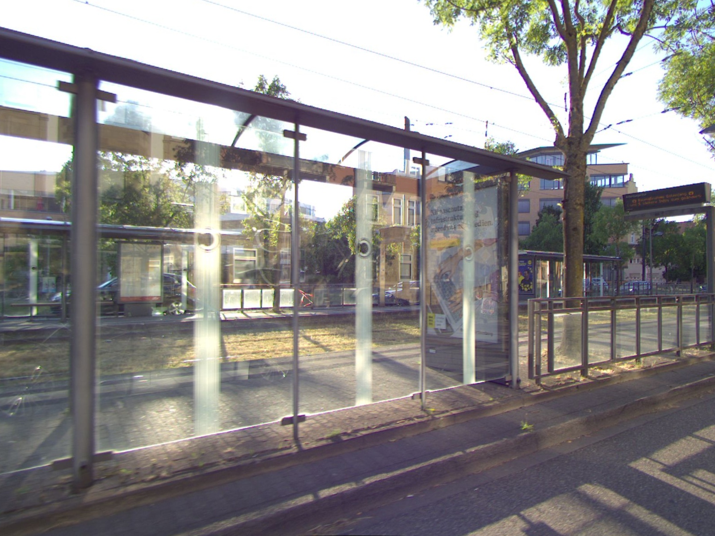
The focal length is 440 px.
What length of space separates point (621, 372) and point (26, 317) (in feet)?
44.9

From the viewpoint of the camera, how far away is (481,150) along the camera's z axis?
14.3 ft

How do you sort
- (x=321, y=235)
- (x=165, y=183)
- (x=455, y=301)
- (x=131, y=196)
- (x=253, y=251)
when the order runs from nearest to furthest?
1. (x=455, y=301)
2. (x=131, y=196)
3. (x=165, y=183)
4. (x=253, y=251)
5. (x=321, y=235)

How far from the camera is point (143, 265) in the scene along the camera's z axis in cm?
1390

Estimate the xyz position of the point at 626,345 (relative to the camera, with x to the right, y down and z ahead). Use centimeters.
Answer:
(478, 131, 783)

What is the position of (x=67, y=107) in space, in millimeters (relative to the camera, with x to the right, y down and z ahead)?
(-1639, -871, 2486)

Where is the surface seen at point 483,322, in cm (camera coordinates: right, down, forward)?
(145, 61, 508)

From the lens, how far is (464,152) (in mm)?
4354

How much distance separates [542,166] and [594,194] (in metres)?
65.5

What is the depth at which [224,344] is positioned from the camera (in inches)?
373

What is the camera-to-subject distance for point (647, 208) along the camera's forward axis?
34.0 ft

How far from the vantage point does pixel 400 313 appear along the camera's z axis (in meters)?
15.7

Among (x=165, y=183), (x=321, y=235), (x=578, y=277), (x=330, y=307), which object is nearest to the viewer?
(x=578, y=277)

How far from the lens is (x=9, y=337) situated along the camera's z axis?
9439 mm

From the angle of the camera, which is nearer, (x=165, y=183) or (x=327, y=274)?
(x=165, y=183)

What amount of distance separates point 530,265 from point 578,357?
1887 cm

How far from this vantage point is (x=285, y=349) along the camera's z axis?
8804mm

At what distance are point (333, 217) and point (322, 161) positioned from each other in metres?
26.2

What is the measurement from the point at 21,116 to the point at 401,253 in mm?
16866

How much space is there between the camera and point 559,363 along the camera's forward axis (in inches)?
223

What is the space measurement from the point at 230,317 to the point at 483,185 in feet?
30.0

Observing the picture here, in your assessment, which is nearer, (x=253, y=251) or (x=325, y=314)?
(x=325, y=314)

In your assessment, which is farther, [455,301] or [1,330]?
[1,330]
